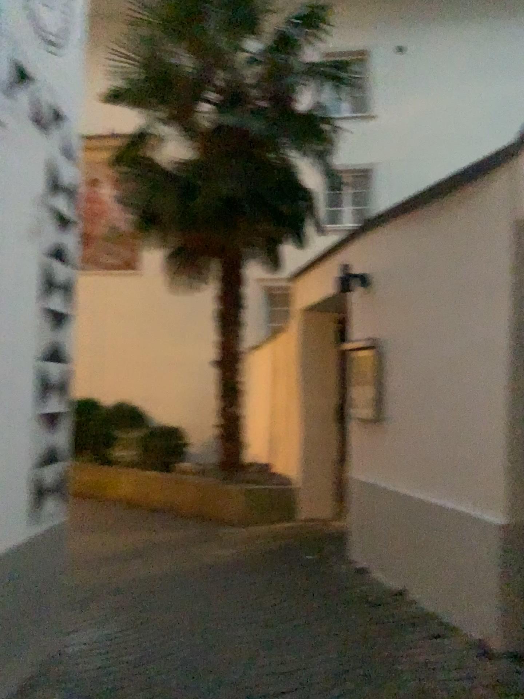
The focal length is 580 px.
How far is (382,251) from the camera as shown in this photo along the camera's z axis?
413 cm

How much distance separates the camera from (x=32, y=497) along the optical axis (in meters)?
2.75

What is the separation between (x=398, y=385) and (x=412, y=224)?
1.05 m

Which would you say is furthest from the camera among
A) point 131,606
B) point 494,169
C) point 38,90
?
point 131,606

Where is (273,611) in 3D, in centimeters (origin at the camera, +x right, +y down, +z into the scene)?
(7, 157, 341)

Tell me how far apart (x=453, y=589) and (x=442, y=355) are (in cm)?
126

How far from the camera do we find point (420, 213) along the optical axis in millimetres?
3717

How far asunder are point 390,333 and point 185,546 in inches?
101

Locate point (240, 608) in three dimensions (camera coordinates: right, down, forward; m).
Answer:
(-0.12, 1.59, 3.48)

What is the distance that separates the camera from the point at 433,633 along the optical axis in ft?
9.86

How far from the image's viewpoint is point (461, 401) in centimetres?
317

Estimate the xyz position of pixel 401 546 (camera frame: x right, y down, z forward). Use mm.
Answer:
(866, 1260, 3604)

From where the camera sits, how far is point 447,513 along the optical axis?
3.18 meters

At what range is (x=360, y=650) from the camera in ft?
9.42

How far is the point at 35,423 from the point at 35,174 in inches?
45.8

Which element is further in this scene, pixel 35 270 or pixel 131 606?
pixel 131 606

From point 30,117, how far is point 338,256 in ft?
8.97

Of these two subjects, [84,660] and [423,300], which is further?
[423,300]

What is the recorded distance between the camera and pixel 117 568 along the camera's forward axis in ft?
14.2

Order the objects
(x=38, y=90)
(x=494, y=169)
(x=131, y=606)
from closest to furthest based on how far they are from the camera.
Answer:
(x=38, y=90), (x=494, y=169), (x=131, y=606)

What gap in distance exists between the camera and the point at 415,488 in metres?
3.56

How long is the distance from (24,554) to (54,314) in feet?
4.02
